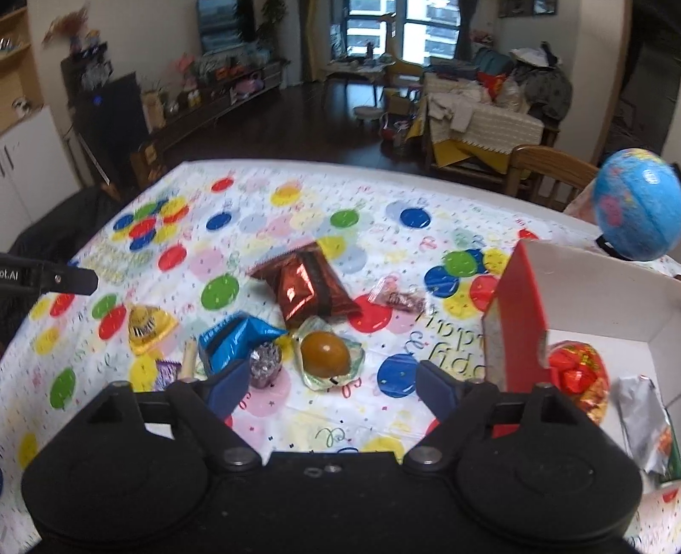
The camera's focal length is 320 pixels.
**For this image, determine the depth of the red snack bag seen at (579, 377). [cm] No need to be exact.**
about 18 centimetres

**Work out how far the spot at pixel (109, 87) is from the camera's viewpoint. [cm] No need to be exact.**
about 140 centimetres

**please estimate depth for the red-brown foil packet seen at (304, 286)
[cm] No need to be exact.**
about 29 centimetres

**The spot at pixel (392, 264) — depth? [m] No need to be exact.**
about 0.37 metres

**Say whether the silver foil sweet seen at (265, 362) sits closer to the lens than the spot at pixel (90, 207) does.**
yes

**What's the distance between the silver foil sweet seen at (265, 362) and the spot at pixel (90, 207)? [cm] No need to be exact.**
about 59 centimetres

